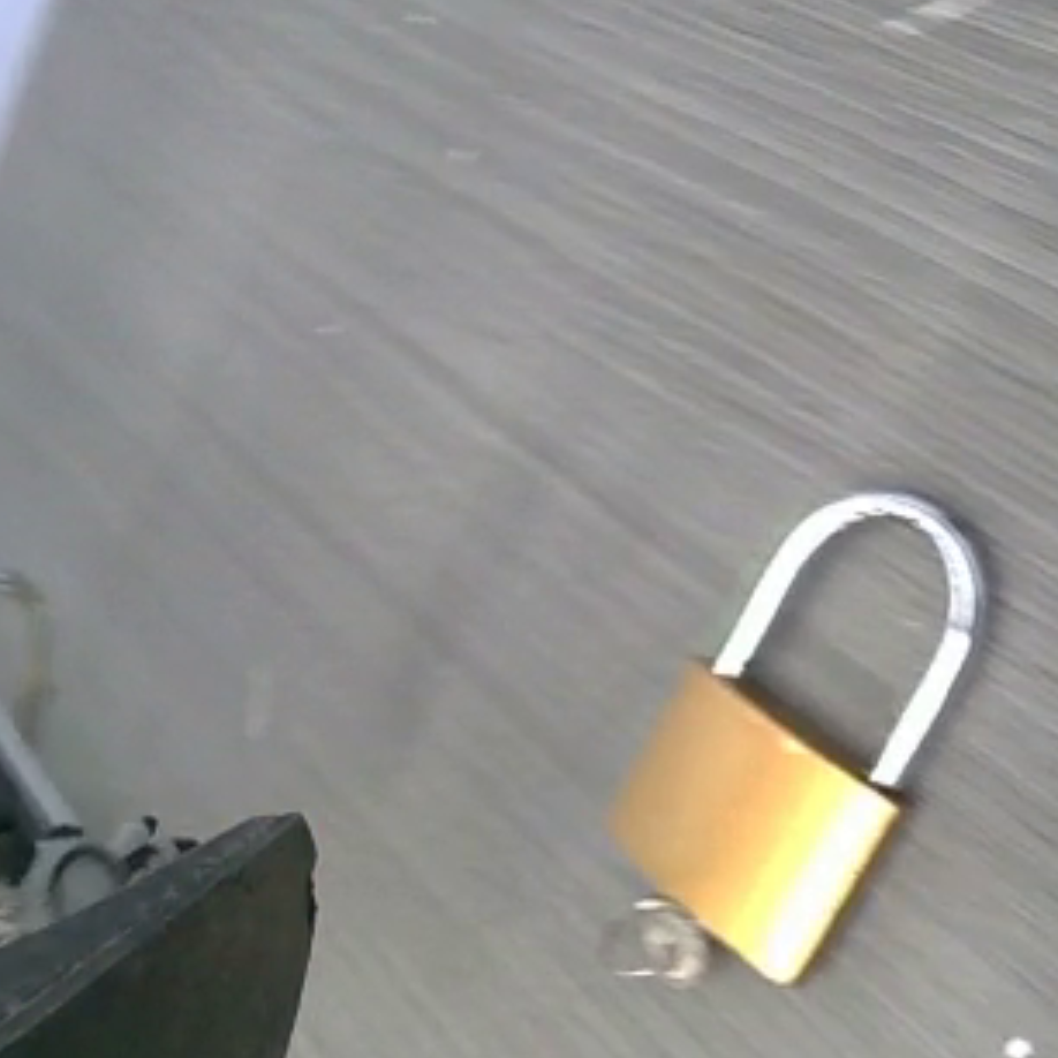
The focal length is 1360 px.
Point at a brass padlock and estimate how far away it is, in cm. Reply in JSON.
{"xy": [755, 834], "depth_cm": 30.8}
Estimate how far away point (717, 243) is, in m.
0.350
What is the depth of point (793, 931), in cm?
30.4
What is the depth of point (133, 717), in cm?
49.0
